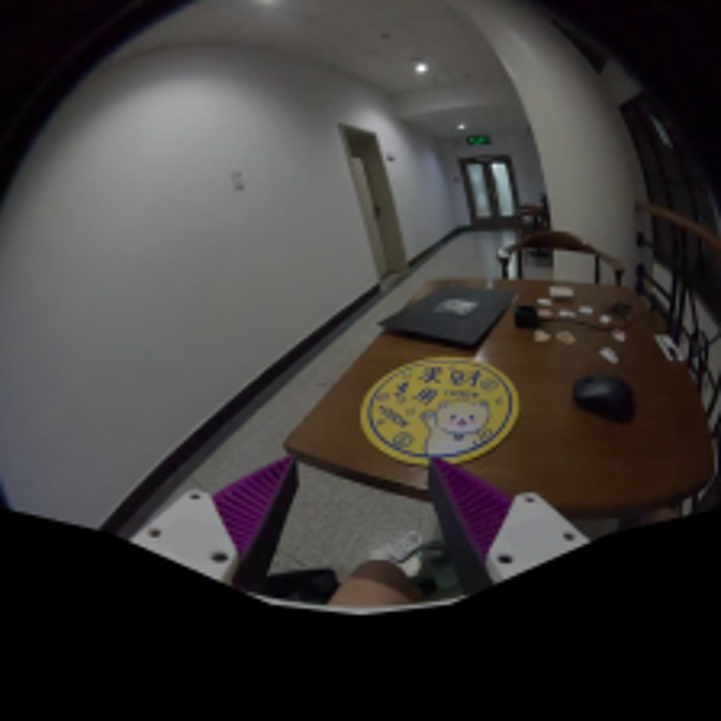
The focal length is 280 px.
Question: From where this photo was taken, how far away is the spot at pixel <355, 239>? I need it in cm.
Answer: 277.1 cm.

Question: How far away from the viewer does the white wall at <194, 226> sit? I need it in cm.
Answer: The camera is 133.8 cm from the white wall at <194, 226>.

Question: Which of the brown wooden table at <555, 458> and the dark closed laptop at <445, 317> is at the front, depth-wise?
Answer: It looks like the brown wooden table is nearer.

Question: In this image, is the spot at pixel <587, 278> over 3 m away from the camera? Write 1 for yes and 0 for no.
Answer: 0

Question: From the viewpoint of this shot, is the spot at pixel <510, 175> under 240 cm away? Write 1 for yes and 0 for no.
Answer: 0

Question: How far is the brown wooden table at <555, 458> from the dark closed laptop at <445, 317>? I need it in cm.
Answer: 40.0 cm

